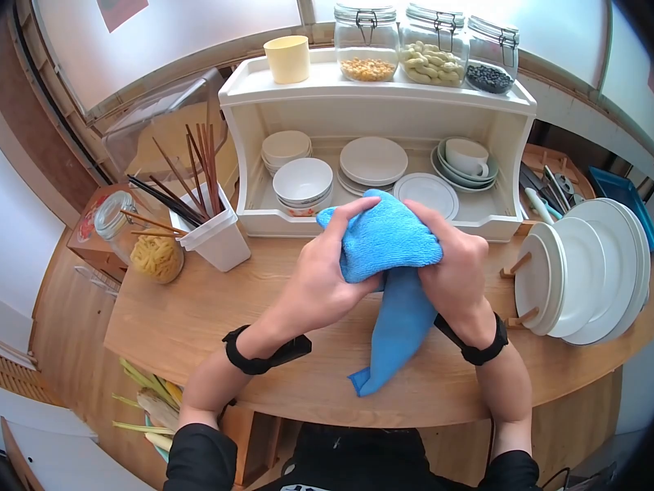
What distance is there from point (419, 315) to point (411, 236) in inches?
5.03

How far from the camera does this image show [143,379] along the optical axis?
1.632 ft

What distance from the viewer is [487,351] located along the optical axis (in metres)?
0.221

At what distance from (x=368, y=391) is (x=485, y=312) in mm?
200

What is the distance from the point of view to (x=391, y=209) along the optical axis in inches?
9.18

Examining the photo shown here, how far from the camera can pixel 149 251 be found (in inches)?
16.03

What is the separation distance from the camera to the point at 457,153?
47.2 centimetres

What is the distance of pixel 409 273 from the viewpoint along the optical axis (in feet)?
0.886

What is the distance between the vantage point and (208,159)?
0.363m

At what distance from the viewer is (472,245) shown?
19.5cm

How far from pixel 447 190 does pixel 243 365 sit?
0.480 m

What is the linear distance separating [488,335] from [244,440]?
0.713 meters

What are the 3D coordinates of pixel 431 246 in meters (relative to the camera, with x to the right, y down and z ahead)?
(0.091, 0.001, 0.206)

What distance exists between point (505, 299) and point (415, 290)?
11.00 inches

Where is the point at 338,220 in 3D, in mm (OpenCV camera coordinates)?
(11, -23, 232)

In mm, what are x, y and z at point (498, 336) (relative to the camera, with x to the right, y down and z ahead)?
(189, 98, 214)

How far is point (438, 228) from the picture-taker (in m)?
0.210
